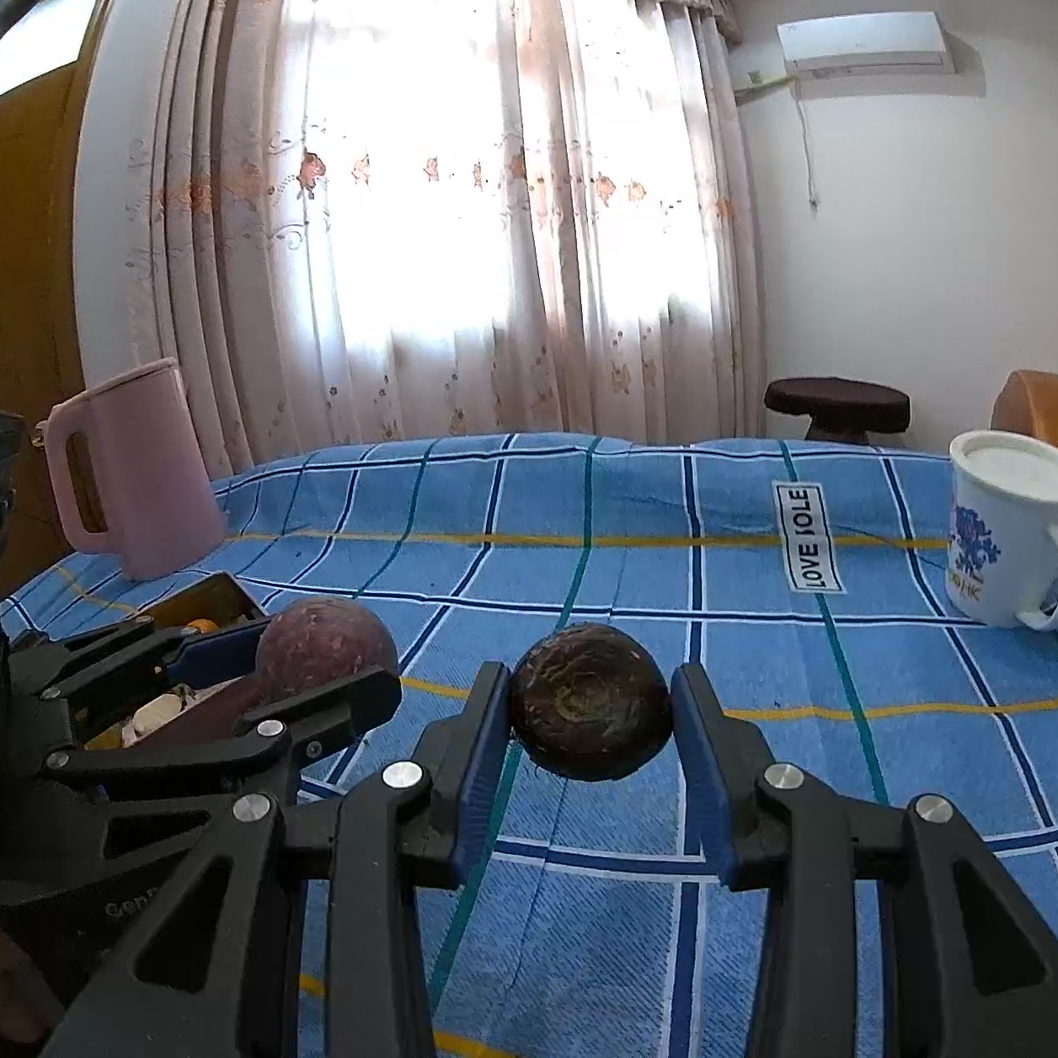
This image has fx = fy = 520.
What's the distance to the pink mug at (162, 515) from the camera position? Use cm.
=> 39.1 centimetres.
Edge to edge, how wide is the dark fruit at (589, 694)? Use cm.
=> 3.6 centimetres.
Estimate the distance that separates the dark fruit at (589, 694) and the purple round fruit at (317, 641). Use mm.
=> 83 millimetres.
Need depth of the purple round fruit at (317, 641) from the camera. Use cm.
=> 13.6 centimetres.
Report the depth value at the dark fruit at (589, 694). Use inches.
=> 4.4 inches.
